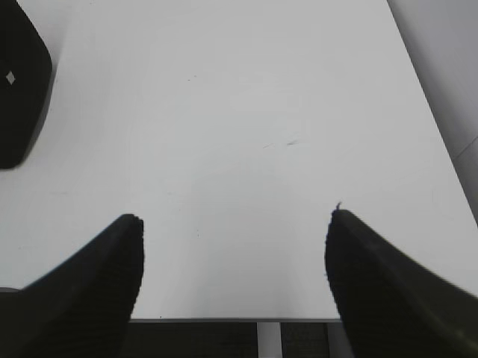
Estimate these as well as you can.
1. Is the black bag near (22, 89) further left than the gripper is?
Yes.
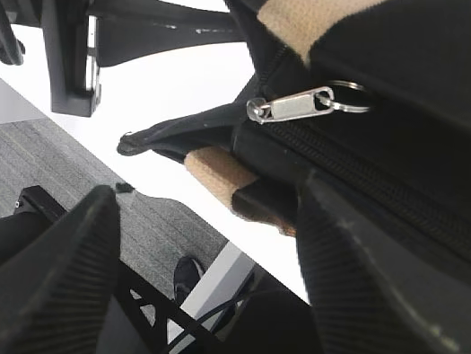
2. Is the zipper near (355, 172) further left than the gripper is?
No.
